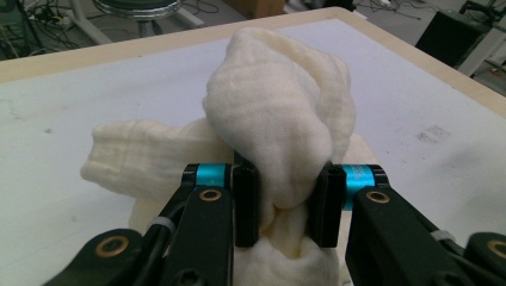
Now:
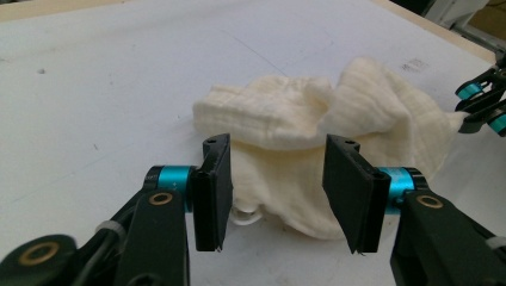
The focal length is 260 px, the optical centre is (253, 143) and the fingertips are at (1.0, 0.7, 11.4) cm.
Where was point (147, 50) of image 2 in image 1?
[149, 110]
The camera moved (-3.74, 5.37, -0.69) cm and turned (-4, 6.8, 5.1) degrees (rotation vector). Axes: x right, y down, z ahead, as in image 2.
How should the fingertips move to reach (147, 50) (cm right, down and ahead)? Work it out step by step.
Same point in image 1: (149, 110)
Lens distortion: small
Corrected for the turn = (149, 110) rotated by (4, -6.8, -5.1) degrees = (106, 100)
Disparity in y = 100 - 50 = 50 px
Pixels from centre = 100 - 143 = -43 px
Depth = (focal length * move down - pixels from centre * move ahead) / disparity = (260 * 5.37 - (-43) * (-0.69)) / 50 = (1396.2 - 29.67) / 50 = 1366.53 / 50 = 27.3 cm
Right of the camera = (x - centre x) * depth / focal length = (147 - 253) * 27.3 / 260 = -11.1 cm
Down from the camera = (y - centre y) * depth / focal length = (50 - 143) * 27.3 / 260 = -9.8 cm
Offset = (right, down, depth) - fingertips = (-11.1, -9.8, 27.3) - (1.0, 0.7, 11.4) = (-12.1, -10.5, 15.9) cm
Between the fingers? no
